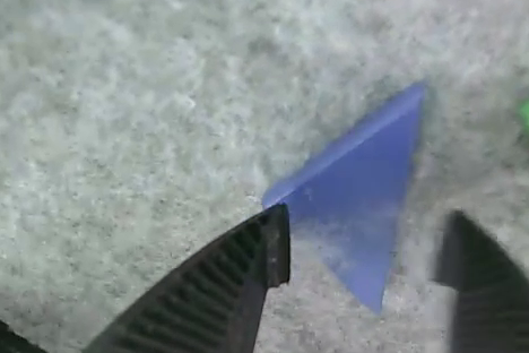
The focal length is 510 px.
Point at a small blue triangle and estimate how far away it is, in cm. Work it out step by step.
Position in the image: (345, 198)
Opposite edges: (293, 174), (404, 198)
Size in the image = √((404 - 293)² + (198 - 174)²) = 114 px
Physical size ≈ 2.9 cm
Depth = focal length × physical size / size in the image = 510 × 2.9 / 114 = 13.0 cm
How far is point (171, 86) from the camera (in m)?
0.120
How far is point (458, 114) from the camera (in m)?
0.122
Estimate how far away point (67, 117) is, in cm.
12.5
